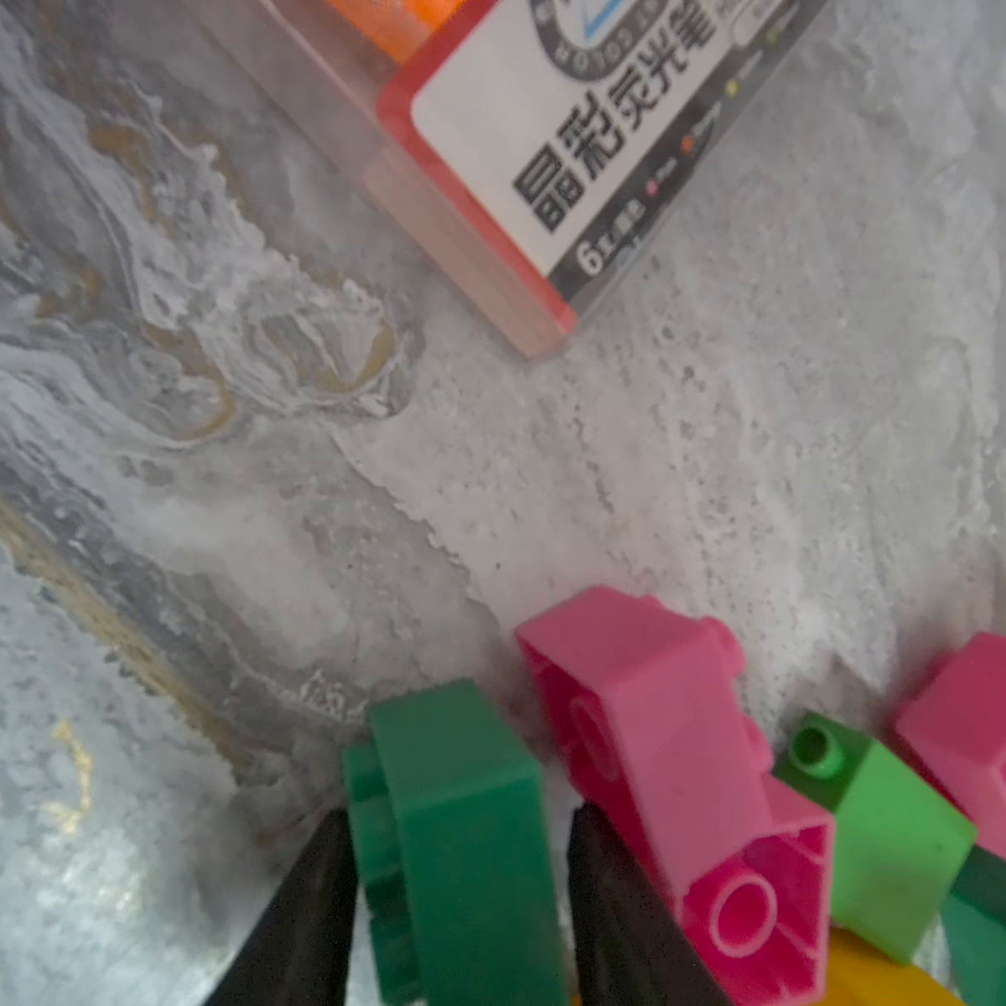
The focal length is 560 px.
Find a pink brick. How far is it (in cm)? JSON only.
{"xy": [656, 739], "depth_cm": 7.9}
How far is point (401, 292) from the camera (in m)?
0.094
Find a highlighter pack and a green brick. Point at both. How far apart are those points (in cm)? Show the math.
Highlighter pack: at (543, 132), depth: about 8.0 cm
Green brick: at (451, 785), depth: about 7.2 cm
Offset across the image: about 8.5 cm
Depth offset = 8.0 - 7.2 = 0.8 cm
Straight-line distance = sqrt(offset across the image^2 + depth offset^2) = sqrt(8.5^2 + 0.8^2) = 8.5 cm
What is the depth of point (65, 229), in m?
0.080
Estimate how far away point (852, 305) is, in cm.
11.9
